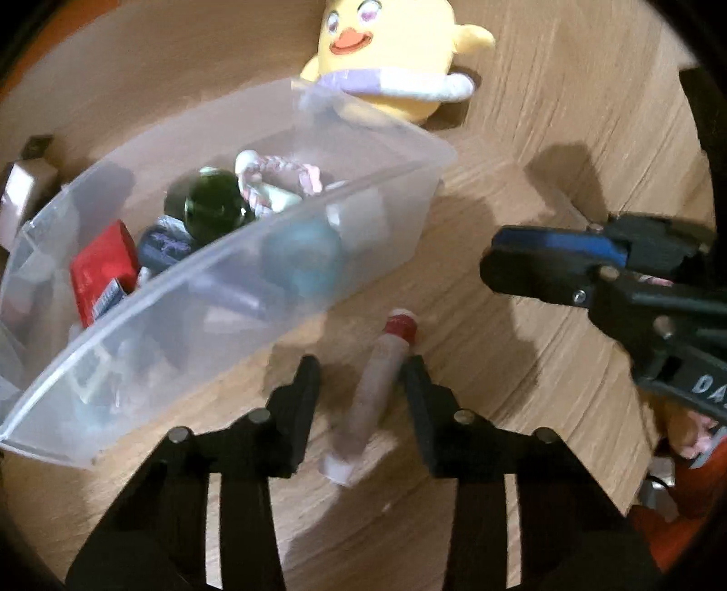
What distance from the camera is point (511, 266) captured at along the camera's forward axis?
9.0 cm

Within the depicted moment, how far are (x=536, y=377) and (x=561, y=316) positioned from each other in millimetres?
51

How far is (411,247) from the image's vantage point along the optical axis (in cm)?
15.4

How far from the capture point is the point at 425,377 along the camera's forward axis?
9.7cm

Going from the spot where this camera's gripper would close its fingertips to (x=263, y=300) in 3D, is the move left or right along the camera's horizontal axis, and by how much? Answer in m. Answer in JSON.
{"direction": "left", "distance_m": 0.038}

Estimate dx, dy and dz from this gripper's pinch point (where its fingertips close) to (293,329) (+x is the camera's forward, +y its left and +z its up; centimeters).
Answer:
(0.8, 3.5, 1.7)

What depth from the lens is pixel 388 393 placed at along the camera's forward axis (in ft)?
0.39

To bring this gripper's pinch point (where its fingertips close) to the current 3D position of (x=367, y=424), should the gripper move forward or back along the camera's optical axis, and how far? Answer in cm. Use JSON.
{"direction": "back", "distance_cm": 2.1}

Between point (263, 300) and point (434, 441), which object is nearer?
point (434, 441)

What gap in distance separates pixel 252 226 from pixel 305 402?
6.0cm

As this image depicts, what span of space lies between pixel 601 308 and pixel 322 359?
0.12 meters

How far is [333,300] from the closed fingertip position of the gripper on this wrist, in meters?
0.04

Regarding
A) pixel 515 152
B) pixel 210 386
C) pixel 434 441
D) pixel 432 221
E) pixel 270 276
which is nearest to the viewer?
pixel 434 441

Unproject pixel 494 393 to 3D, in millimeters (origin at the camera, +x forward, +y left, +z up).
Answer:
(124, -66, -50)

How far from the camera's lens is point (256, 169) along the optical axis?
0.450ft

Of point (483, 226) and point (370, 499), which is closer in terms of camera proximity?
point (370, 499)

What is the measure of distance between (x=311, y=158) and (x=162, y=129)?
0.12 meters

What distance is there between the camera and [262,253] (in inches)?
3.23

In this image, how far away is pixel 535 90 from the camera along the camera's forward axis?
0.18 m

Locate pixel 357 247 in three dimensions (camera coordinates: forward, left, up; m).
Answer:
(0.118, 0.002, 0.020)

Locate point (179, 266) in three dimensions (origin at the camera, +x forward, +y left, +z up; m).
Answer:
(0.066, 0.051, 0.008)

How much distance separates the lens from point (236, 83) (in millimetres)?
219

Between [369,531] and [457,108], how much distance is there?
0.39 m

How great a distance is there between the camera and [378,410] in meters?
0.11

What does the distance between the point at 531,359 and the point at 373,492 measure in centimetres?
10.8

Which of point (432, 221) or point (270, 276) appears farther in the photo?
point (432, 221)

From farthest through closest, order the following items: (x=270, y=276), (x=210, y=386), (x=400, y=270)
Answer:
1. (x=400, y=270)
2. (x=210, y=386)
3. (x=270, y=276)
